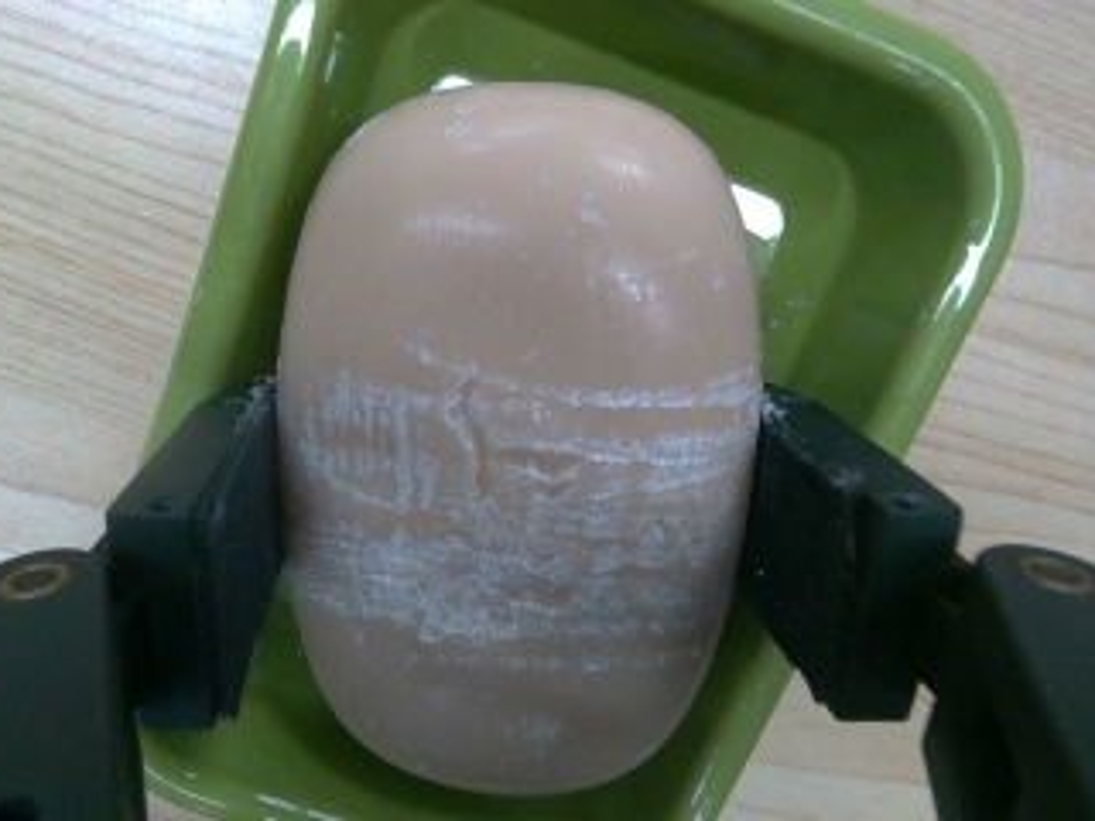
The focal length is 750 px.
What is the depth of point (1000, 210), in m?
0.091
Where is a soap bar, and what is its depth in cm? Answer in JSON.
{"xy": [521, 425], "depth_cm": 7.3}
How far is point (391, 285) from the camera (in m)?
0.073
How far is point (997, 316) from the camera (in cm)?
12.9
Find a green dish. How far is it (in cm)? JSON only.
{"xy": [935, 189], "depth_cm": 9.6}
